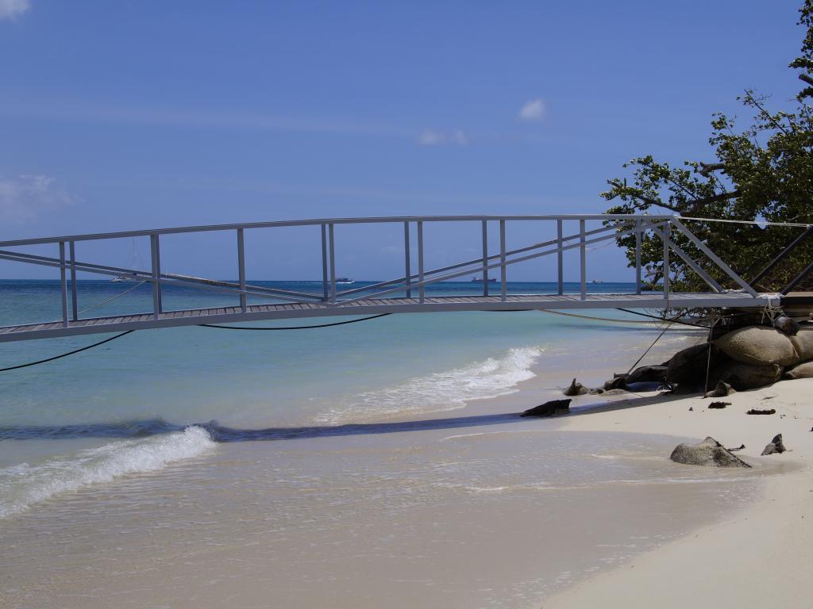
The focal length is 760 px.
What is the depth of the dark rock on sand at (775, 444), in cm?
680.1
